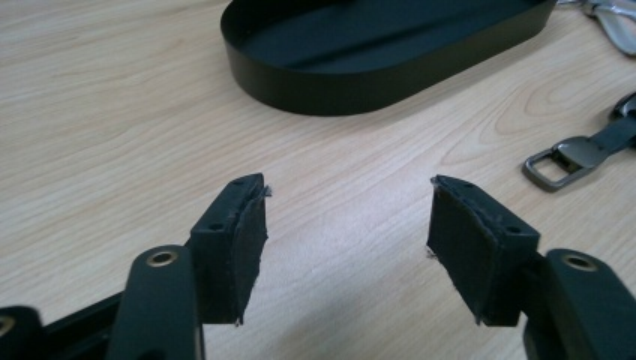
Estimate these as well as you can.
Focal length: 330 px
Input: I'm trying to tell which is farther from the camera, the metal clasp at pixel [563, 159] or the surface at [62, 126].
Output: the surface at [62, 126]
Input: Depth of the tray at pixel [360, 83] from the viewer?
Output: 188 millimeters
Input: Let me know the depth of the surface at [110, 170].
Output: 178 millimeters
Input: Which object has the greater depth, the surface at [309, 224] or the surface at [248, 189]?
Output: the surface at [309, 224]
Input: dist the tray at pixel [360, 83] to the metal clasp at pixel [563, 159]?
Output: 117 millimeters
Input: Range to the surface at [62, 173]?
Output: 178 millimeters
